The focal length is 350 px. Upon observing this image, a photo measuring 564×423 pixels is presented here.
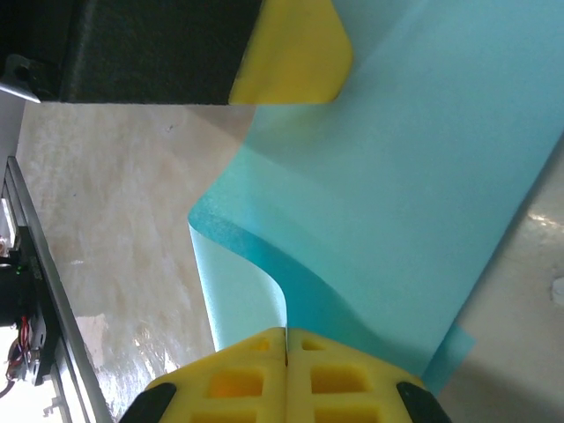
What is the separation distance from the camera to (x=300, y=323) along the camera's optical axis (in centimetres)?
11.3

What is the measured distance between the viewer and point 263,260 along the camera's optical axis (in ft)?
0.421

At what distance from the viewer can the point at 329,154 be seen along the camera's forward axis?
0.364 ft

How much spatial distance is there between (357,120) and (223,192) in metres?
0.067

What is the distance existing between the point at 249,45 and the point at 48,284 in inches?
14.24

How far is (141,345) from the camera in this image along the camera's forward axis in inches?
7.58

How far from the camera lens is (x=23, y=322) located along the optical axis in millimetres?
340

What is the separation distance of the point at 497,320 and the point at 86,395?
0.904 ft

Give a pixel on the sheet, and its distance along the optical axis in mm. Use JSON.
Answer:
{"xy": [397, 176], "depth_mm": 95}

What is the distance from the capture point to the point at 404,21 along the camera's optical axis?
0.096 metres

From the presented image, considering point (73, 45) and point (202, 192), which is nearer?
point (73, 45)

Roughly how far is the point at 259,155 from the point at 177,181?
6.2 centimetres

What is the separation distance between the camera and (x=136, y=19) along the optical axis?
66 millimetres

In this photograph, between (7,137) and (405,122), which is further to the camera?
(7,137)

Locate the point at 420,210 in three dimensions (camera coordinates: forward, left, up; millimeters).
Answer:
(90, -36, 1)

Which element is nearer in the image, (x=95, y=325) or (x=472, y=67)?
(x=472, y=67)

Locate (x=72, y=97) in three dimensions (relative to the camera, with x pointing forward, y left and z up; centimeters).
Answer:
(7.1, 4.3, 2.4)

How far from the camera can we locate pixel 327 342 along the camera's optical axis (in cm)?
8.0
